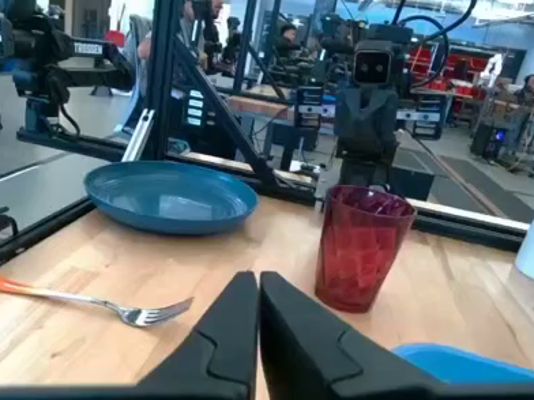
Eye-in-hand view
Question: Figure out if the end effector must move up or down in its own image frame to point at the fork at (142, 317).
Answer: Down.

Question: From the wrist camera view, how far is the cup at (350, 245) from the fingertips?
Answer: 34.3cm.

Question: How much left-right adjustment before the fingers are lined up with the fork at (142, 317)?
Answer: 7.8cm to the left.

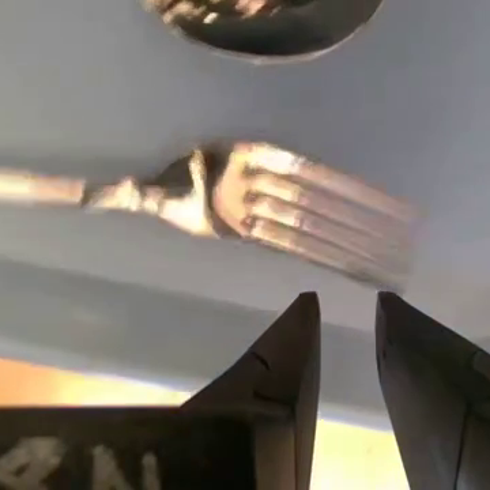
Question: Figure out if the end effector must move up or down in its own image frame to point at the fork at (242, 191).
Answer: Up.

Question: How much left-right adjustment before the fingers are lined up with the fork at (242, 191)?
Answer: 2.5cm to the left.

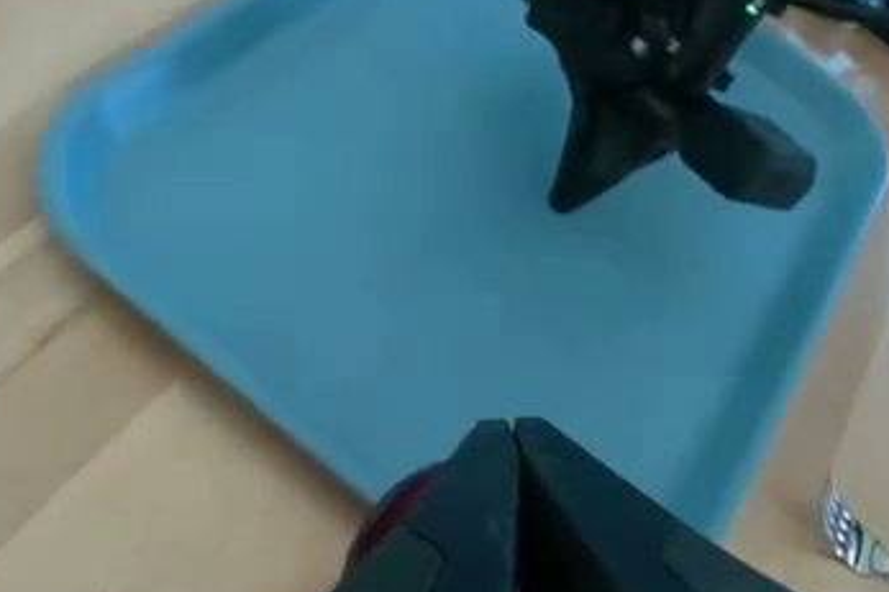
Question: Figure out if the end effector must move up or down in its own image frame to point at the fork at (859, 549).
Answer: Down.

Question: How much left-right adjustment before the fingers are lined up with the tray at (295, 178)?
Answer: 7.6cm to the left.

